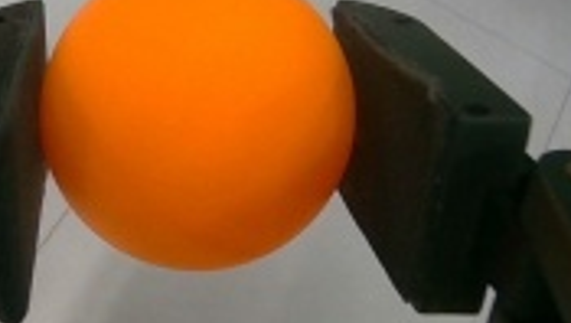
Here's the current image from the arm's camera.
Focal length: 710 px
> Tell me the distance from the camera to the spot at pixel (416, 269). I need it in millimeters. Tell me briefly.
The camera is 92 mm from the spot at pixel (416, 269).
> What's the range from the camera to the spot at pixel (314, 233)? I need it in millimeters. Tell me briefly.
The spot at pixel (314, 233) sits about 174 mm away.
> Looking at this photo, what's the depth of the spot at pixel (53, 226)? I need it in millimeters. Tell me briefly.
156 mm or so.
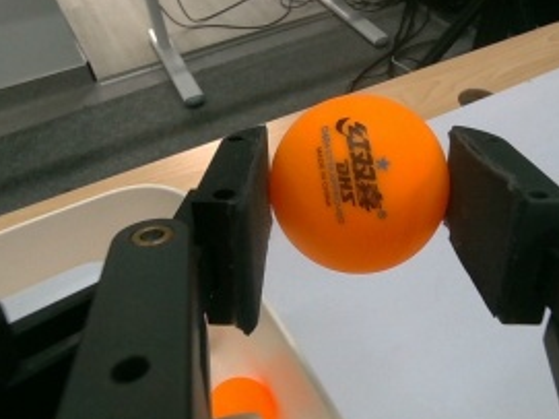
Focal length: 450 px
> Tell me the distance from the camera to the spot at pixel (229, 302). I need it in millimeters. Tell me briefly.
The camera is 88 mm from the spot at pixel (229, 302).
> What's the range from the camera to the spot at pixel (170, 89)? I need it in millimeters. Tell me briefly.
The spot at pixel (170, 89) sits about 1682 mm away.
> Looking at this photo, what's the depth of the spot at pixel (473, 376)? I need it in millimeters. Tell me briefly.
284 mm or so.
